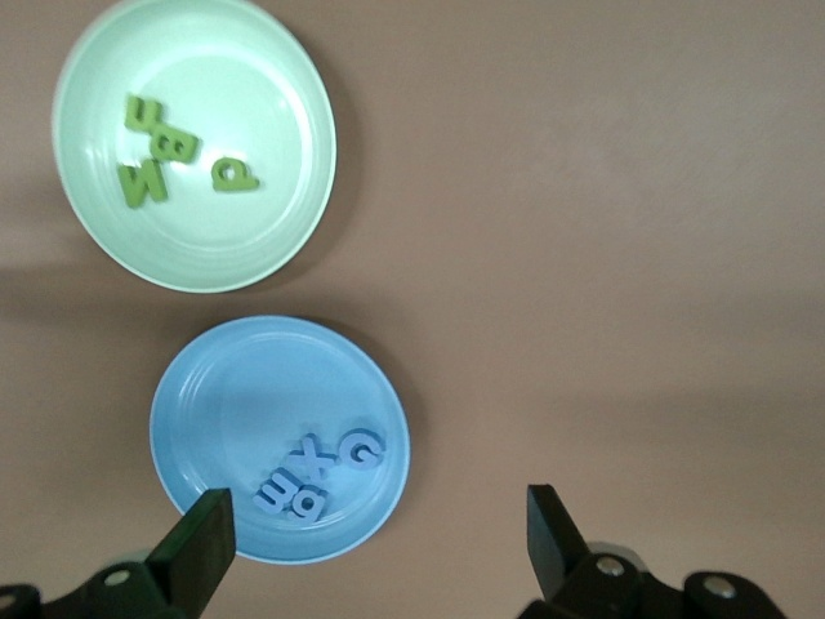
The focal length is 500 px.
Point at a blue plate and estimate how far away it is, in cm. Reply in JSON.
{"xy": [273, 412], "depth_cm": 39.2}
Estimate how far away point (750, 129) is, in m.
0.336
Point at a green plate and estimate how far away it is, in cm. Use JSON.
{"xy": [233, 80], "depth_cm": 34.8}
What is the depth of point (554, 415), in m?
0.380
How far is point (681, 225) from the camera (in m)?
0.350
